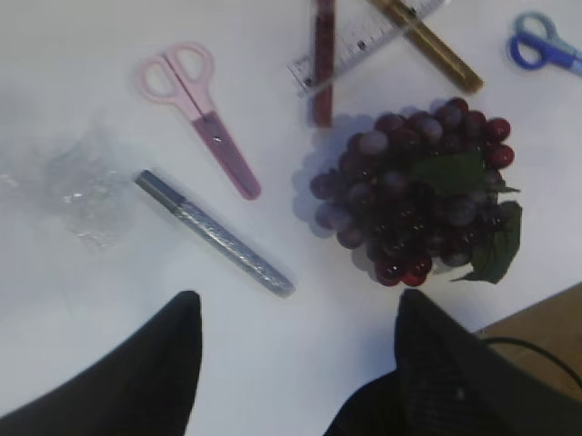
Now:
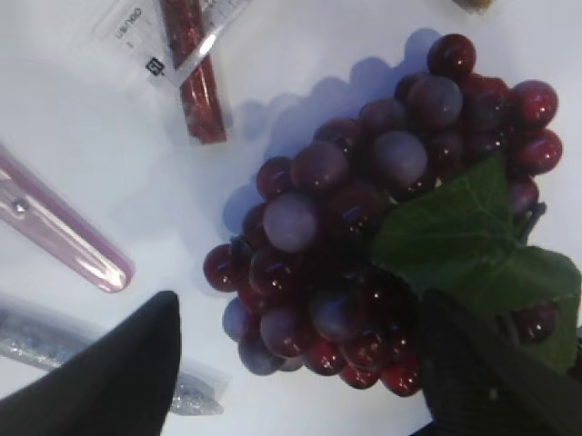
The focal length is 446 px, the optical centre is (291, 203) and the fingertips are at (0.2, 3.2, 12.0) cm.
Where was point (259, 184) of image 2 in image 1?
[348, 143]
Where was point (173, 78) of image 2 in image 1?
[314, 89]
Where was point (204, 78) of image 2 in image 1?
[328, 95]
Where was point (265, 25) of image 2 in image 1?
[360, 79]
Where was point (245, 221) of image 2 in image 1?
[339, 160]
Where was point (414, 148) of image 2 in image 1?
[438, 126]
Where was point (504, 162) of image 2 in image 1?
[482, 158]
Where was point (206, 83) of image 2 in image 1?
[328, 97]
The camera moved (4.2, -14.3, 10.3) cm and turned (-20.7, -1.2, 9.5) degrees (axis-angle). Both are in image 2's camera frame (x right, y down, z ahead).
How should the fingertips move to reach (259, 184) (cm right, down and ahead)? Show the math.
In image 1: (348, 143)
Lens distortion: small
Corrected for the turn = (348, 143) rotated by (20.7, 1.2, -9.5) degrees = (339, -49)
Disparity in y = -49 − 184 = -233 px
Pixels from centre = -49 − 203 = -252 px
Depth = (focal length × move down − pixels from centre × move ahead) ÷ disparity = (446 × (-14.3) − (-252) × 10.3) ÷ (-233) = (-6377.8 − (-2595.6)) ÷ (-233) = -3782.2 ÷ (-233) = 16.2 cm
Right of the camera = (x − centre x) × depth ÷ focal length = (259 − 291) × 16.2 ÷ 446 = -1.2 cm
Down from the camera = (y − centre y) × depth ÷ focal length = (184 − 203) × 16.2 ÷ 446 = -0.7 cm
Offset = (right, down, depth) − fingertips = (-1.2, -0.7, 16.2) − (0.2, 3.2, 12.0) = (-1.4, -3.9, 4.2) cm
If I closed now, would that point be between the fingertips? no
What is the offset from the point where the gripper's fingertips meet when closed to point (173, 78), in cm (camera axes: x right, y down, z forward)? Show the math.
In image 1: (314, 89)
Lens distortion: small
Corrected for the turn = (314, 89) rotated by (20.7, 1.2, -9.5) degrees = (291, -113)
Disparity in y = -113 − 78 = -191 px
Pixels from centre = -113 − 203 = -316 px
Depth = (focal length × move down − pixels from centre × move ahead) ÷ disparity = (446 × (-14.3) − (-316) × 10.3) ÷ (-191) = (-6377.8 − (-3254.8)) ÷ (-191) = -3123 ÷ (-191) = 16.4 cm
Right of the camera = (x − centre x) × depth ÷ focal length = (173 − 291) × 16.4 ÷ 446 = -4.3 cm
Down from the camera = (y − centre y) × depth ÷ focal length = (78 − 203) × 16.4 ÷ 446 = -4.6 cm
Offset = (right, down, depth) − fingertips = (-4.3, -4.6, 16.4) − (0.2, 3.2, 12.0) = (-4.5, -7.8, 4.4) cm
If I closed now, would that point be between the fingertips? no
